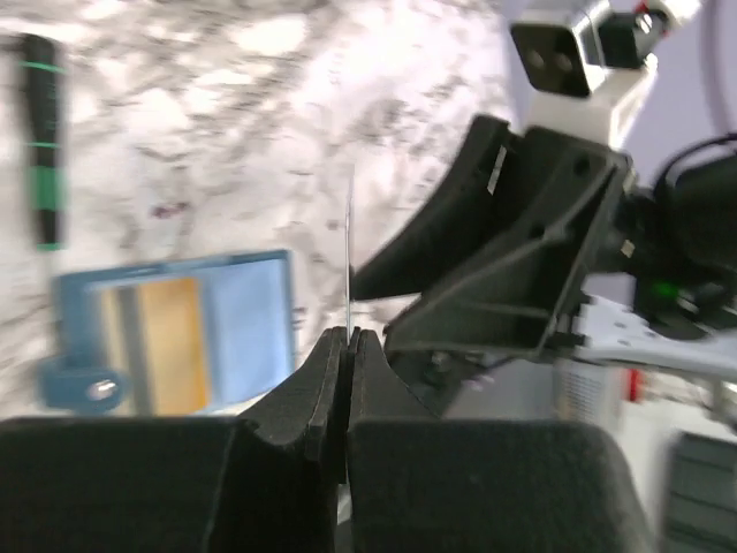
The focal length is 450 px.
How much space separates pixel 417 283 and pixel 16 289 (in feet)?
0.658

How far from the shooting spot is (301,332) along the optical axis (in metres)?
0.370

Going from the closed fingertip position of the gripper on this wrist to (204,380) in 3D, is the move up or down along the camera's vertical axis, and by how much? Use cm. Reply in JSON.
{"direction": "down", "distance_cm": 4.7}

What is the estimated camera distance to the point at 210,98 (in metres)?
0.291

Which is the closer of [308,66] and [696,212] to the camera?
[696,212]

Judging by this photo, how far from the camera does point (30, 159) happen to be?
216 mm

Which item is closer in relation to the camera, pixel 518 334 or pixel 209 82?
pixel 518 334

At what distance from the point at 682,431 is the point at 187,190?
3058 mm

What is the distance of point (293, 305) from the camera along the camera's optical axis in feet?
1.185

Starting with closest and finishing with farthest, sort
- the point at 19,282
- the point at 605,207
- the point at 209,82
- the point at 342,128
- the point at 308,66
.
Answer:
the point at 605,207 → the point at 19,282 → the point at 209,82 → the point at 308,66 → the point at 342,128

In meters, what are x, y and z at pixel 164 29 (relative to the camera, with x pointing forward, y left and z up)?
(0.264, 0.123, 0.149)

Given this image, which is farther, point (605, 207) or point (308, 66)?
point (308, 66)

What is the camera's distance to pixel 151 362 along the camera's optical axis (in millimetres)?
271

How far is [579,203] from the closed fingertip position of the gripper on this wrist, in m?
0.113

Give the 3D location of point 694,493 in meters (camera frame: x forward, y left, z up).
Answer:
(2.242, -1.620, -1.061)

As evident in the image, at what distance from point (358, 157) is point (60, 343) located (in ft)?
0.905

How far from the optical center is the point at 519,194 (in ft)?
0.767

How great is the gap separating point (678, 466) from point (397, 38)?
2787 mm

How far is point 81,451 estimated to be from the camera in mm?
32

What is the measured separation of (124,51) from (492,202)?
220 mm

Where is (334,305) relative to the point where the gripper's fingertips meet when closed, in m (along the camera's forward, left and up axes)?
(0.250, 0.027, -0.002)

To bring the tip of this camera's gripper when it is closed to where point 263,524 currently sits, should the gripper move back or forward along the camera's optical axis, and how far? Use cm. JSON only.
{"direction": "back", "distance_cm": 10.4}

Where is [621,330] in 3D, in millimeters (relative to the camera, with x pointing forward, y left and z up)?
(463, -257, -49)

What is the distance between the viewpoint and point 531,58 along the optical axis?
222 millimetres

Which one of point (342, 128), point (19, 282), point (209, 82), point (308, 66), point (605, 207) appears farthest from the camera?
point (342, 128)

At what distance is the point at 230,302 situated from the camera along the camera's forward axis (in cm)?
31.2

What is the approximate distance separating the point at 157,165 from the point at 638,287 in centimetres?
31.4
